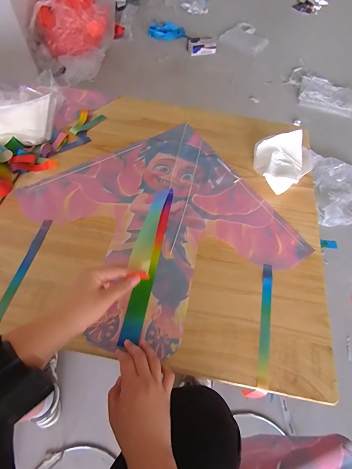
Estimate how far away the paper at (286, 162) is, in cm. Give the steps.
Opposite edges: (256, 171), (309, 150)
True size ≈ 15.8 cm
Size in the image = √((309 − 256)² + (171 − 150)²) = 57 px
Focal length ≈ 260 px
Distance = focal length × true size ÷ size in the image = 260 × 15.8 ÷ 57 = 72.1 cm
